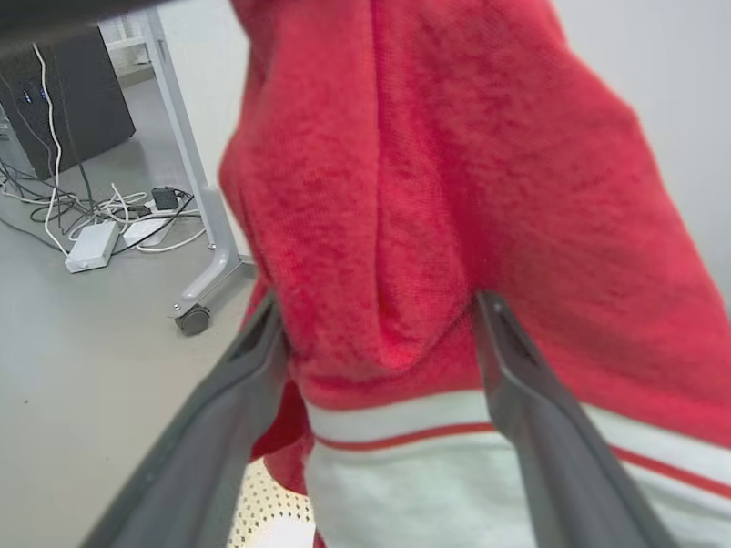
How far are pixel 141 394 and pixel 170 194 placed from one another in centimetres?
75.0

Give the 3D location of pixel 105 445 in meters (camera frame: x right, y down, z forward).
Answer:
(-0.414, 0.273, 0.708)

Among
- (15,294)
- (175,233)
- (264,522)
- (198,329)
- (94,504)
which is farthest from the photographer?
(175,233)

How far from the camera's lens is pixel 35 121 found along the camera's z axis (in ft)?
5.183

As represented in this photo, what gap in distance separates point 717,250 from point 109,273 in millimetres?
1258

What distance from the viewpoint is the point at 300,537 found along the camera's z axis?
54.3 centimetres

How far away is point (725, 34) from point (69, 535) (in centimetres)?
102.3

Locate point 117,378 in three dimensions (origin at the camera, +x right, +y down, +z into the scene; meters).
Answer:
(-0.457, 0.193, 0.829)

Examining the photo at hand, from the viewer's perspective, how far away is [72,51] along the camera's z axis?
1.735 m

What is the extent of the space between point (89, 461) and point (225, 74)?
658 millimetres

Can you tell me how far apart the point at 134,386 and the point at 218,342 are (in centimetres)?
16.1

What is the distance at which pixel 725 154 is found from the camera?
0.531m

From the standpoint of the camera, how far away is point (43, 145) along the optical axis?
1622 mm

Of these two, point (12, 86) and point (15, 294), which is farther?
point (12, 86)

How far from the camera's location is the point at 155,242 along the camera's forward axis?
4.070 ft

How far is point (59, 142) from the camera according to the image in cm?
168.5

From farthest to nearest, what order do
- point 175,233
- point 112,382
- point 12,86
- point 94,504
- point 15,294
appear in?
point 12,86
point 175,233
point 15,294
point 112,382
point 94,504

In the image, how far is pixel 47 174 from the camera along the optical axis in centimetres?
165.8

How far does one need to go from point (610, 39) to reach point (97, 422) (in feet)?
3.099

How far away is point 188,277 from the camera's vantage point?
107.9 centimetres

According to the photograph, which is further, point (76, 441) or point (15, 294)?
point (15, 294)

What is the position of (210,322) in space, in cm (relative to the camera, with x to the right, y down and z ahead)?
(-32.2, 10.1, 93.4)

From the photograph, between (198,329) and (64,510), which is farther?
(198,329)
